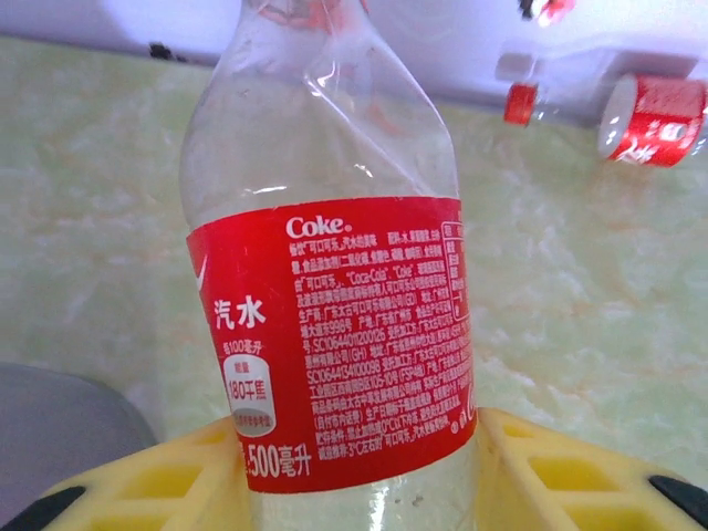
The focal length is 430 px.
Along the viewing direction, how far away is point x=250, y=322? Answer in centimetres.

roughly 6.9 cm

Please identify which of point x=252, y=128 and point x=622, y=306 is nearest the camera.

point x=252, y=128

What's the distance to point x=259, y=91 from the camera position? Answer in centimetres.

roughly 8.1 cm

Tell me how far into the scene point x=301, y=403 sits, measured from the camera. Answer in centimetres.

roughly 6.7 cm

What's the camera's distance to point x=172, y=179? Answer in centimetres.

roughly 38.7 cm

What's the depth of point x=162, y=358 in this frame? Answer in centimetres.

roughly 33.7 cm

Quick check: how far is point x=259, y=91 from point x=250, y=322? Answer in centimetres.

roughly 4.4 cm

